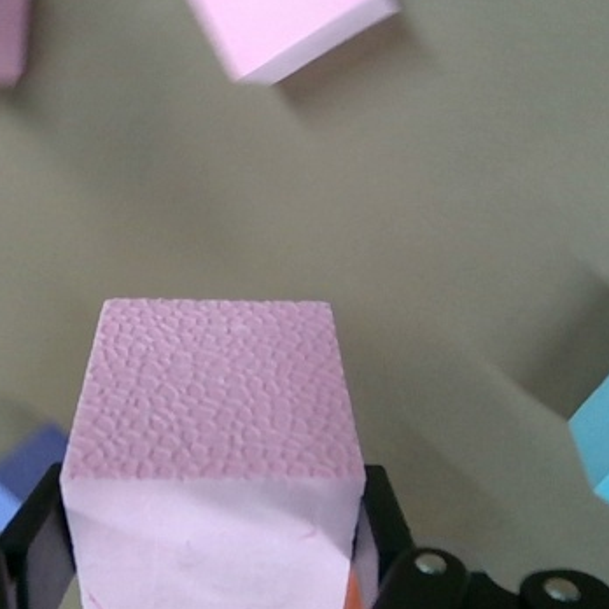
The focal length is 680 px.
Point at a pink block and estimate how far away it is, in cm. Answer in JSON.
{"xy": [214, 469], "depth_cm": 13.6}
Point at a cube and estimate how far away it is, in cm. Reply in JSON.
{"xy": [4, 483], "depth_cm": 34.1}
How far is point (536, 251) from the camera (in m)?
0.297
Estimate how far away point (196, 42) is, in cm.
31.6
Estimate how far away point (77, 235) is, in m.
0.358
